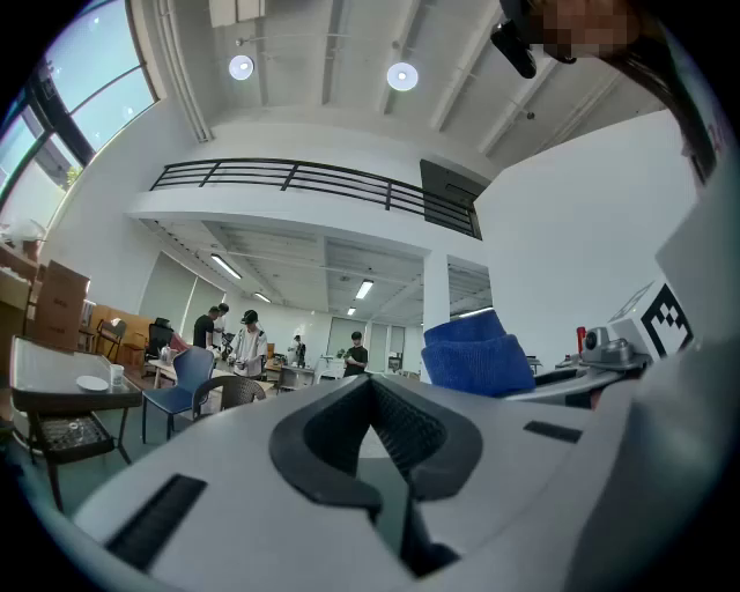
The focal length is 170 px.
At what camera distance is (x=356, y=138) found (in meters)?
2.854

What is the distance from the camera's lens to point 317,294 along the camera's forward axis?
16.915 ft

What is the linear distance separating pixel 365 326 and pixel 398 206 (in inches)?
184.37

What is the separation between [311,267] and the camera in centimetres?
349.8

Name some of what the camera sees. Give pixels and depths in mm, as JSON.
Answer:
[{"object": "cloth", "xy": [474, 360], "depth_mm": 124}]

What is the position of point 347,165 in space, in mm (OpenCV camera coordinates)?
(-354, -2237, 2656)

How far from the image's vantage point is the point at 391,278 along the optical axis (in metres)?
3.620

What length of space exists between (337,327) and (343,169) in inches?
194.50

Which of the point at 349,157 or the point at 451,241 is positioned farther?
the point at 349,157

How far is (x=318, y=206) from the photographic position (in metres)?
1.936

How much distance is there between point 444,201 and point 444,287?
1722 mm

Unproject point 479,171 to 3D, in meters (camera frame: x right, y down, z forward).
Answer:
(2.514, -2.746, 3.068)

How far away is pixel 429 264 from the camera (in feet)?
7.023

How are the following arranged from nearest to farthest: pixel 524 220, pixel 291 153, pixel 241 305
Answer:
1. pixel 524 220
2. pixel 291 153
3. pixel 241 305

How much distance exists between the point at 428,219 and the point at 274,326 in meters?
5.834

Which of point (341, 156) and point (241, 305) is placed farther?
point (241, 305)

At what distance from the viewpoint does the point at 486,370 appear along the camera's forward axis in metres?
0.119

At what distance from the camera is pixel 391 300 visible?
496.6cm
